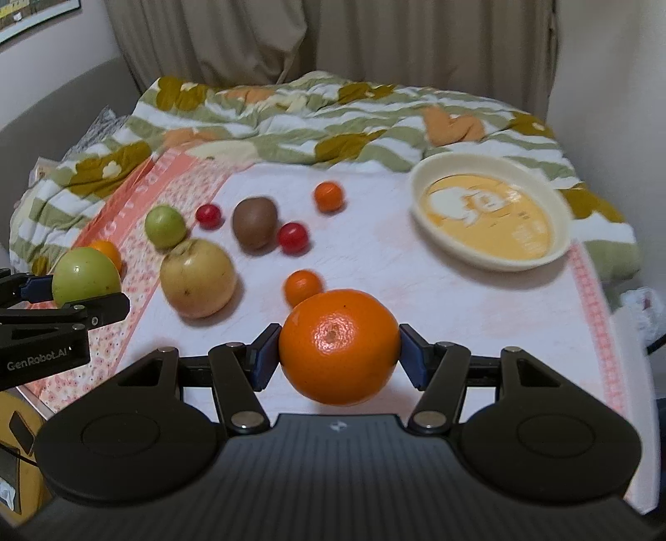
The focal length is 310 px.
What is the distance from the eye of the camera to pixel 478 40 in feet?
3.41

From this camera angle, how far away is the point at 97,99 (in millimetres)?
1045

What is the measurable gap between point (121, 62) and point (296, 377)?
1911 millimetres

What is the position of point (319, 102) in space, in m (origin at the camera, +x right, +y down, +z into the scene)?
(-0.064, -0.572, 1.056)

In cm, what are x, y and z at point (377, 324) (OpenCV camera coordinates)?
(1.6, 2.6, 11.7)

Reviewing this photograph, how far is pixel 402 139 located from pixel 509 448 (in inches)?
32.08

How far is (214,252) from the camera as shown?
25.6cm

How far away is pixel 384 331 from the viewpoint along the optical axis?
116 mm

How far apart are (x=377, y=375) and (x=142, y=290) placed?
29.9 centimetres

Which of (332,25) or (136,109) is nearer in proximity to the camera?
(136,109)

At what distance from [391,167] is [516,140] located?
0.49 metres

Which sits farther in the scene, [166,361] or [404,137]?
[404,137]

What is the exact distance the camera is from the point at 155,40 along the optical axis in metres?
1.12

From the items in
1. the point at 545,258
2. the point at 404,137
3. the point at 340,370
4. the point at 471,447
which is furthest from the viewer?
the point at 404,137

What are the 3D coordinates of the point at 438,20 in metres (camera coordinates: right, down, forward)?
(0.440, -1.024, 1.005)

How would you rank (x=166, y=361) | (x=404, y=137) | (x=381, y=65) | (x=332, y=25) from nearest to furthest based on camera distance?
(x=166, y=361) → (x=404, y=137) → (x=332, y=25) → (x=381, y=65)

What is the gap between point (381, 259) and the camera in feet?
1.00

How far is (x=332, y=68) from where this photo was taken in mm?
1283

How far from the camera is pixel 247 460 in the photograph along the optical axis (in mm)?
44

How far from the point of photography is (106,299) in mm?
139

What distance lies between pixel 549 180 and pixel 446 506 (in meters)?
0.89

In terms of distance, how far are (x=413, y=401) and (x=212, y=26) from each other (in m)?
1.58
